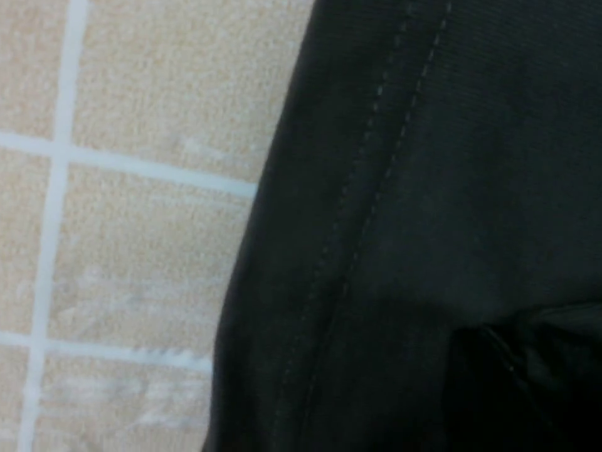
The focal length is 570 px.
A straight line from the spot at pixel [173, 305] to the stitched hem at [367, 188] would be 4 centimetres long.
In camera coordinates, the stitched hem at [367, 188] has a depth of 10 centimetres.
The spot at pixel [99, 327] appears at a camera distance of 11 centimetres.
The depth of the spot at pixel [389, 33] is 10 centimetres.
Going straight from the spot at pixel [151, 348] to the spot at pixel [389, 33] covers 8 centimetres.
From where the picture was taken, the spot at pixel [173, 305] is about 11 centimetres away.
